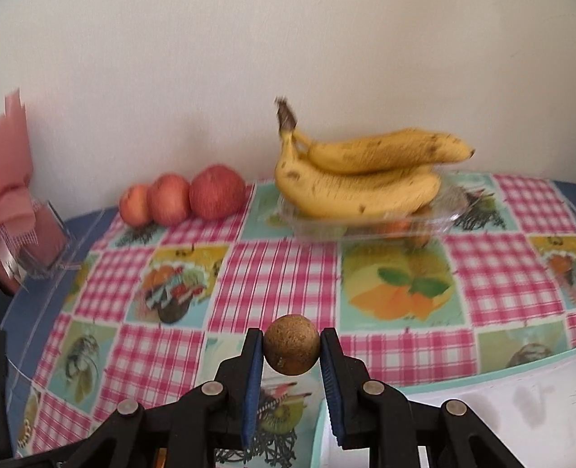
> Tell me if the bananas at [362, 176] is beyond 6 inches from the camera.
Yes.
> Please report the distance between the lens and the container at [439, 222].
Approximately 8.6 inches.
> the depth at pixel [361, 297]?
Approximately 9.2 inches.
> What distance separates pixel [139, 171] from the camera?
Approximately 17.2 inches.
> Please report the distance between the lens and pixel [232, 238].
Approximately 13.3 inches.
> Would you say pixel [311, 183] is behind pixel [191, 76], depth-wise, from the camera's view?
No.
> From the camera's point of view, which is nearer: pixel [210, 65] or pixel [398, 300]?
Pixel [398, 300].
